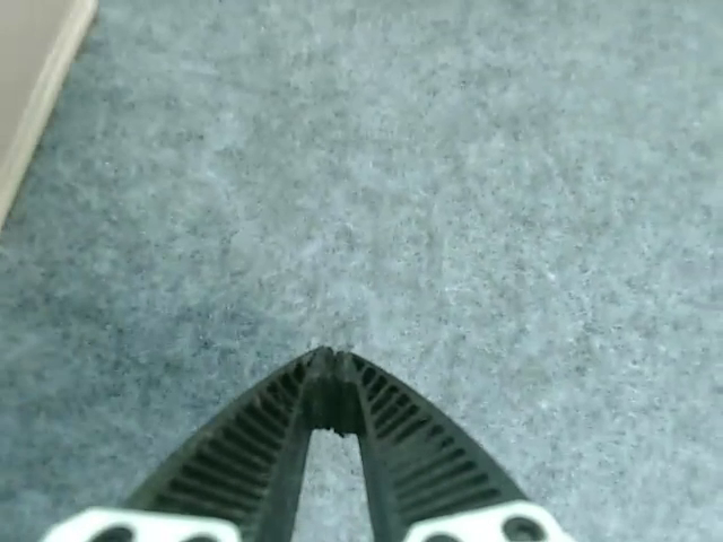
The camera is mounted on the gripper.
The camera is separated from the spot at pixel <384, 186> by 18.1 centimeters.
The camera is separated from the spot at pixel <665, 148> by 20.1 centimeters.
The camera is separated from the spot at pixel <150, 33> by 18.8 centimeters.
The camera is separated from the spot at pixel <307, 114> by 18.6 centimeters.
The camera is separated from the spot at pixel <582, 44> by 21.1 centimeters.
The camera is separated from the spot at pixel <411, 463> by 9.0 centimeters.
